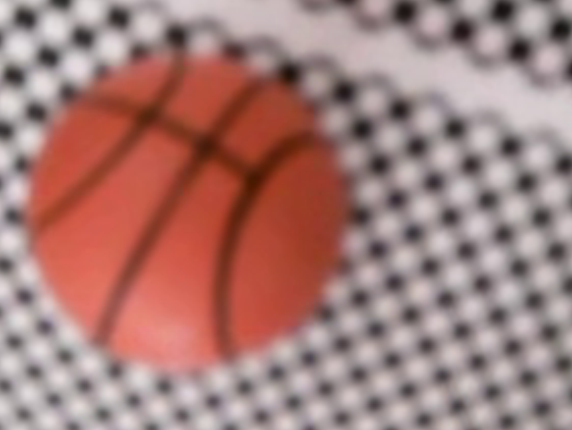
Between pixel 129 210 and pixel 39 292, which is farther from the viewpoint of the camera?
pixel 39 292

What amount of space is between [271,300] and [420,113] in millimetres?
65

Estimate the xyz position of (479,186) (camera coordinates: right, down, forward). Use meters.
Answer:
(0.045, -0.007, 0.164)

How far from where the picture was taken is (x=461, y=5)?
15.1 centimetres

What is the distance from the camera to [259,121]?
116mm

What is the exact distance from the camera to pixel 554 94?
15.5 centimetres

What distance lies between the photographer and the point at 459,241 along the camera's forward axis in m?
0.171

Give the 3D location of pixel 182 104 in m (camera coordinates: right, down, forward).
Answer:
(-0.017, -0.018, 0.114)

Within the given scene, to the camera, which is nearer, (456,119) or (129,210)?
(129,210)

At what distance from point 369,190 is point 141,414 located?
0.284ft

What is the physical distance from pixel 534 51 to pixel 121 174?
0.314 ft

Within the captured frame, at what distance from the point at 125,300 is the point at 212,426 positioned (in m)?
0.090

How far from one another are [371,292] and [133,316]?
0.077 meters

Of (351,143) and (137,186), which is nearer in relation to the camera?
(137,186)

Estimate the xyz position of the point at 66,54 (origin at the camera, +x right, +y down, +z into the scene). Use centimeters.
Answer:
(-5.0, -3.7, 16.1)

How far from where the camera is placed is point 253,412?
0.638 ft

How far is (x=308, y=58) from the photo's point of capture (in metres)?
0.158

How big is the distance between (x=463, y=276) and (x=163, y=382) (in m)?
0.083

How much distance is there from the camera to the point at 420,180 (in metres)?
0.165

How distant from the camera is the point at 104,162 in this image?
0.368 feet

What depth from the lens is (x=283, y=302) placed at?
121 millimetres
